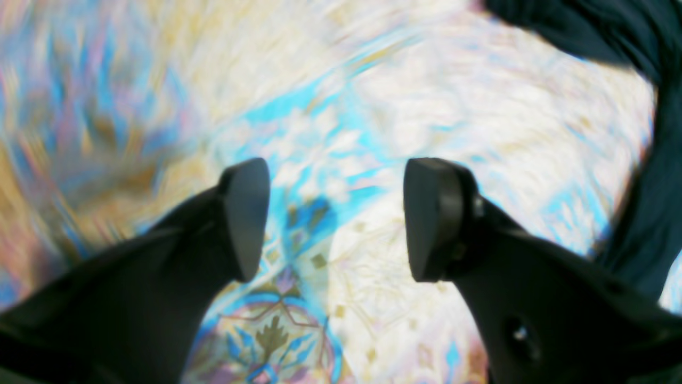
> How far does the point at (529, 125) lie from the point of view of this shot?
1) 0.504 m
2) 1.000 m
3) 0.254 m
3
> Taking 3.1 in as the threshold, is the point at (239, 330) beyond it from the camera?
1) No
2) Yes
2
